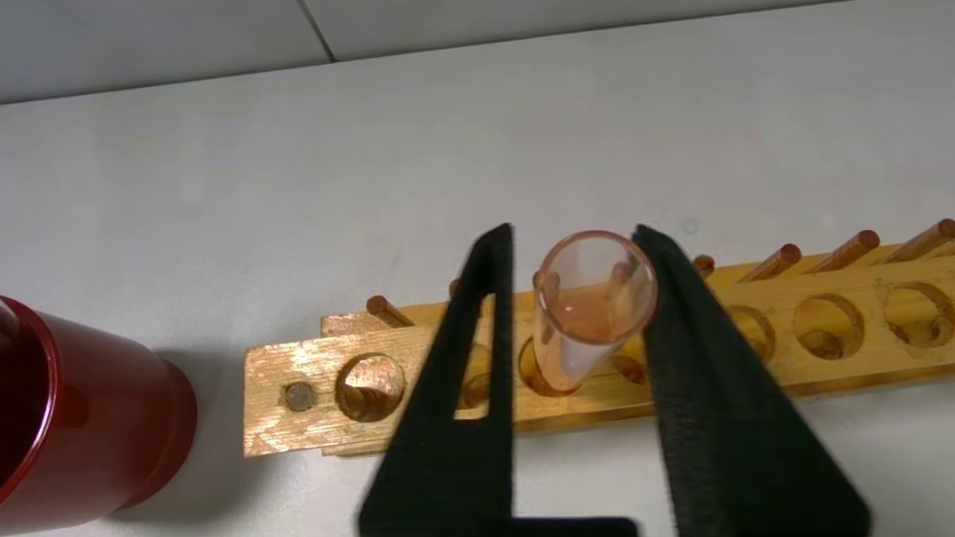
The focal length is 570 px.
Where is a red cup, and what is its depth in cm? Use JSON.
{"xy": [85, 408], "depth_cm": 20.0}
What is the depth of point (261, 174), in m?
0.322
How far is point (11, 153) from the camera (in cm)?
33.5
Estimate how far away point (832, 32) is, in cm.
33.8
